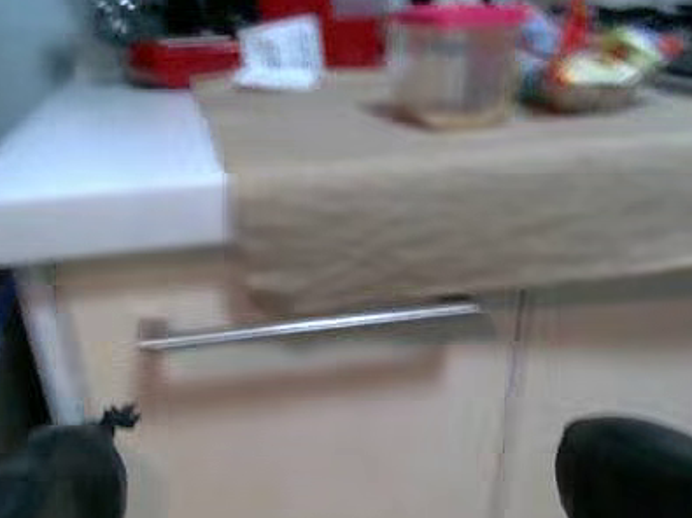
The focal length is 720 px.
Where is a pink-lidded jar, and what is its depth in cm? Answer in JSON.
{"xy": [452, 63], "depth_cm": 42.6}
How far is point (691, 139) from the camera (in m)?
0.416
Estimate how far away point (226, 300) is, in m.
0.423
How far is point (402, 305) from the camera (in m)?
0.426
